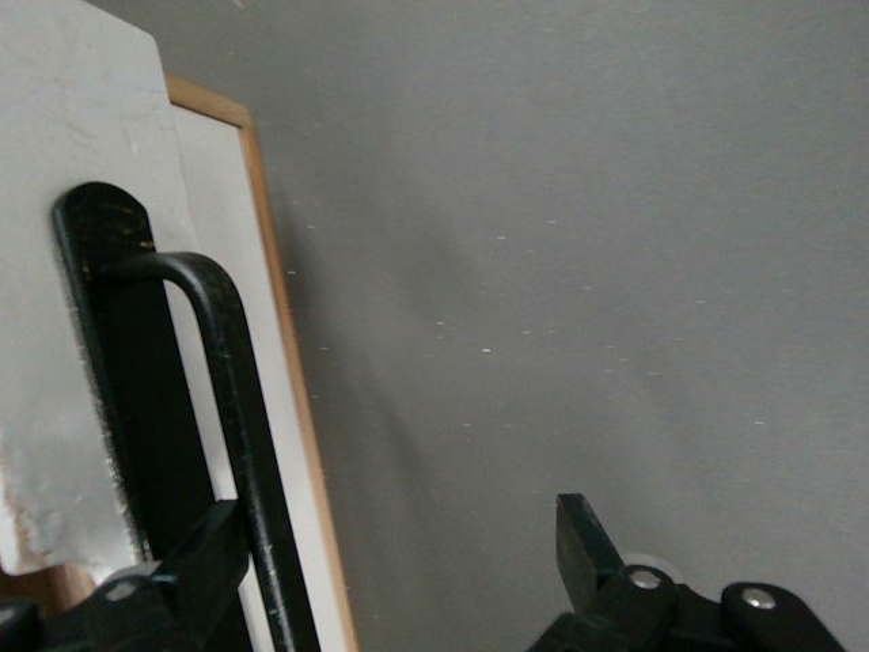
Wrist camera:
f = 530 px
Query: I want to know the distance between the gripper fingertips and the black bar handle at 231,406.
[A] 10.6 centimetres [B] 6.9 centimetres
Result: [B]
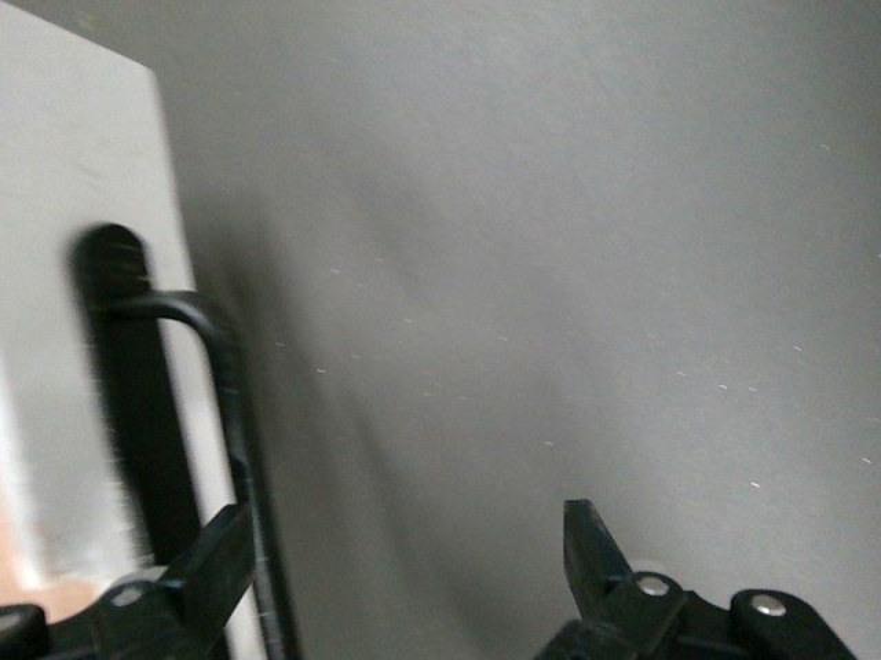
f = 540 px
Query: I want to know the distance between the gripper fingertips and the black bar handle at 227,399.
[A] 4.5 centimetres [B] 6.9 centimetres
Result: [B]
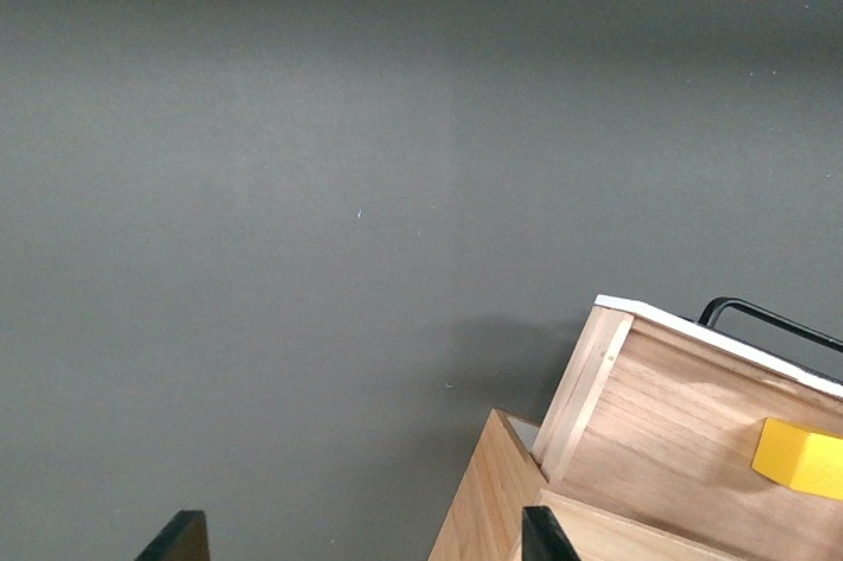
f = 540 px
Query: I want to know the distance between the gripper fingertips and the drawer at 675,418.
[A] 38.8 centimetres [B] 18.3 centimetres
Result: [A]
